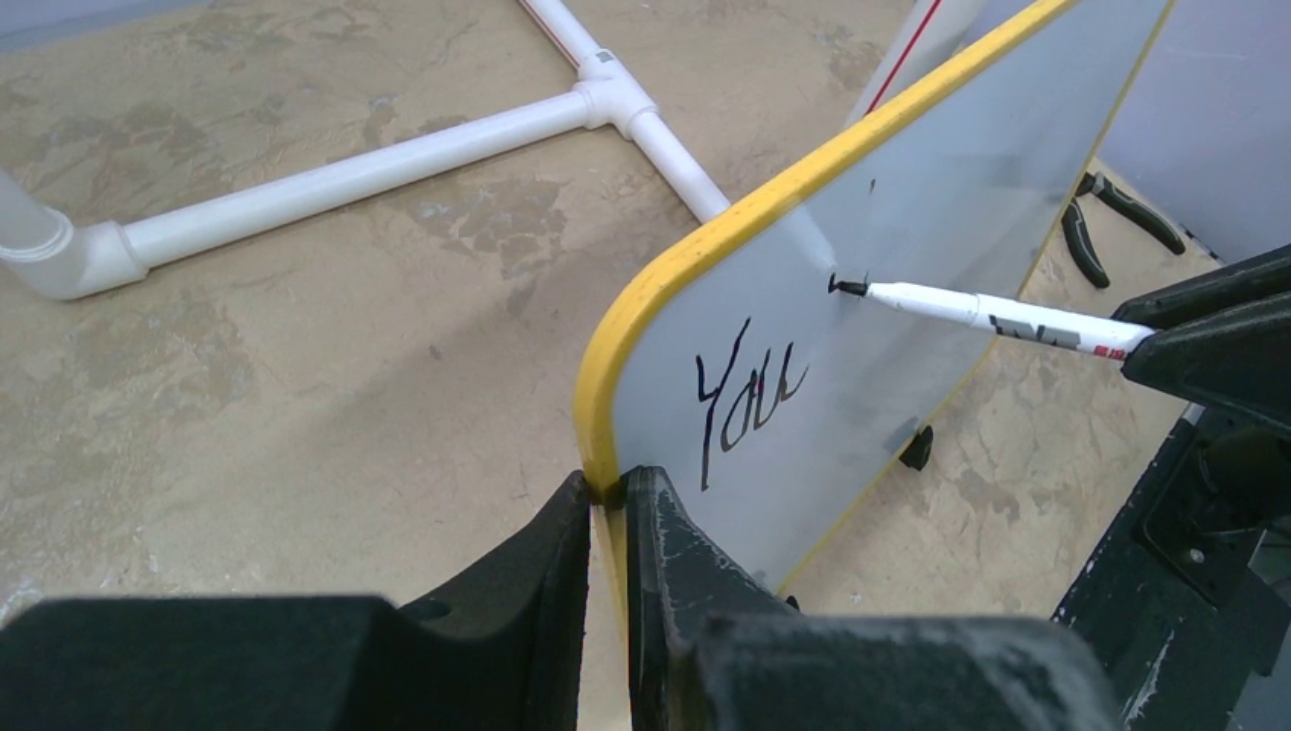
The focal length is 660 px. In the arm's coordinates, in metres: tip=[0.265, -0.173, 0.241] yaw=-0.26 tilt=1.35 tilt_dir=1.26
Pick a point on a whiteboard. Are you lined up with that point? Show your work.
Whiteboard: pixel (765, 384)
Going straight down, the gripper lands at: (620, 478)
Gap right in the image ~ 0.038 m
Gap up in the image ~ 0.030 m
Image right, in the arm's axes = (cos(yaw), sin(yaw)) = (cos(-0.26), sin(-0.26)) = (0.966, -0.257)
Image up, in the arm's axes = (-sin(yaw), cos(yaw)) = (0.257, 0.966)
Move = gap right * image right + gap up * image up = 0.038 * (0.966, -0.257) + 0.030 * (0.257, 0.966) = (0.044, 0.019) m
Target = tip + move = (0.265, -0.173) + (0.044, 0.019) = (0.309, -0.154) m
Distance to move = sqrt(0.044**2 + 0.019**2) = 0.048 m
Lined up (within 0.02 m)? 0.048 >= 0.02, so no
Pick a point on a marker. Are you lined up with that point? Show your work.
Marker: pixel (1087, 334)
Going straight down, the gripper lands at: (620, 478)
Gap right in the image ~ 0.118 m
Gap up in the image ~ 0.040 m
Image right, in the arm's axes = (cos(yaw), sin(yaw)) = (cos(-0.26), sin(-0.26)) = (0.966, -0.257)
Image up, in the arm's axes = (-sin(yaw), cos(yaw)) = (0.257, 0.966)
Move = gap right * image right + gap up * image up = 0.118 * (0.966, -0.257) + 0.040 * (0.257, 0.966) = (0.124, 0.008) m
Target = tip + move = (0.265, -0.173) + (0.124, 0.008) = (0.389, -0.165) m
Distance to move = sqrt(0.124**2 + 0.008**2) = 0.124 m
Lined up (within 0.02 m)? 0.124 >= 0.02, so no
